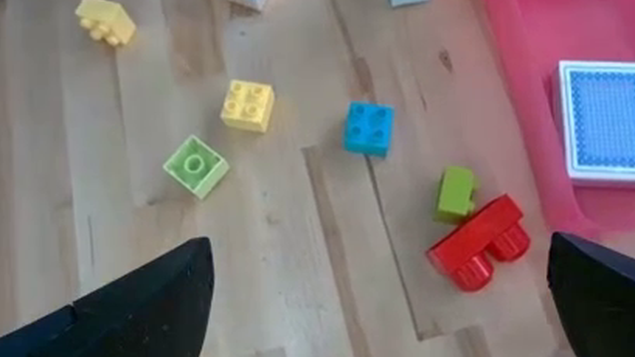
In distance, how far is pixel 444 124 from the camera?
0.38m

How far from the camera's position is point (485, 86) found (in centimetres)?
38.5

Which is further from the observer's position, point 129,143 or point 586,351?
point 129,143

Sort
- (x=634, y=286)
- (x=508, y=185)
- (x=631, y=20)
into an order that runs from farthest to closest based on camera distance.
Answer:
(x=631, y=20)
(x=508, y=185)
(x=634, y=286)

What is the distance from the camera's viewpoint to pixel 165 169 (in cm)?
38.9

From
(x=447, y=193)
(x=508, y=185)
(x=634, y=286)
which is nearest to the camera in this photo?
(x=634, y=286)

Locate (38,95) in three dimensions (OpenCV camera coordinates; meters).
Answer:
(-0.226, -0.068, 0.421)

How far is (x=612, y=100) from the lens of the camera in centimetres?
34.8

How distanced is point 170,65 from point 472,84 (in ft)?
0.80

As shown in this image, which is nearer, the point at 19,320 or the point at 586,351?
the point at 586,351

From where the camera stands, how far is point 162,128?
1.316 ft

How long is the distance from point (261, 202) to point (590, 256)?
11.74 inches

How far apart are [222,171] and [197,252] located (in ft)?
0.90

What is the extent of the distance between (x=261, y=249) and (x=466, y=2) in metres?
0.26

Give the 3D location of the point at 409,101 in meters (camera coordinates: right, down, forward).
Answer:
(0.071, -0.059, 0.387)

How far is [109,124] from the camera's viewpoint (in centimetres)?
40.6

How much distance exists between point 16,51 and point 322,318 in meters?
0.34

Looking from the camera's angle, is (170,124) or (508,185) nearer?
(508,185)

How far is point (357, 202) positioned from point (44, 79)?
278 mm

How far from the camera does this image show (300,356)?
338 millimetres

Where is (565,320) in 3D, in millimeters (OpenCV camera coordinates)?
(50, 28, 98)

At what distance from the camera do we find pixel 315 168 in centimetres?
37.8

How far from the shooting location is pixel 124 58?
0.42 meters
